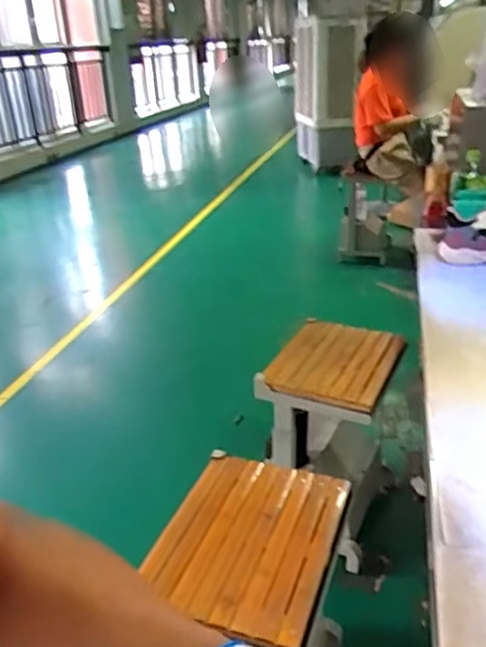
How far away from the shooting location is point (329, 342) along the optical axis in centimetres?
160.3

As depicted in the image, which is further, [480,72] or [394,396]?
[394,396]

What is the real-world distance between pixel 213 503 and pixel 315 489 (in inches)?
7.56

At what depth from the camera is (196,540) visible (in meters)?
1.024

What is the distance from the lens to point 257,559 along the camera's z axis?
968 millimetres

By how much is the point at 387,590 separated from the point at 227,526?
63.8 centimetres

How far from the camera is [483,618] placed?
0.563m

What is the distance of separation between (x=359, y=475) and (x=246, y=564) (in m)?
0.757

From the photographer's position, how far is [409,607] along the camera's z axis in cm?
137.6

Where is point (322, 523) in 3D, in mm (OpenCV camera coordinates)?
(140, 353, 1048)

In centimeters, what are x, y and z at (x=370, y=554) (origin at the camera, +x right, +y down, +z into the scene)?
(35.7, 64.5, 165.1)

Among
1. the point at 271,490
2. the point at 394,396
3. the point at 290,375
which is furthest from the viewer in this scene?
the point at 394,396

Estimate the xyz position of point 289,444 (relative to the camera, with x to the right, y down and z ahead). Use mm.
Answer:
(117, 301, 1484)

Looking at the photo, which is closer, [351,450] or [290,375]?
[290,375]

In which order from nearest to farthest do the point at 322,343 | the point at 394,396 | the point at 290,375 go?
the point at 290,375 < the point at 322,343 < the point at 394,396

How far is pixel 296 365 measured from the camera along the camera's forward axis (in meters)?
1.479

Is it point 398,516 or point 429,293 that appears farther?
point 398,516

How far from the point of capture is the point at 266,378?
144.8cm

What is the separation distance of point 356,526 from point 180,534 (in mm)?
667

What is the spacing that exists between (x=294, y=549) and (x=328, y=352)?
2.133ft

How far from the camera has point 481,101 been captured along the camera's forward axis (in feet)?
5.182

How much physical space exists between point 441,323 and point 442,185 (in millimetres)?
772

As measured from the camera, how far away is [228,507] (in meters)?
1.080
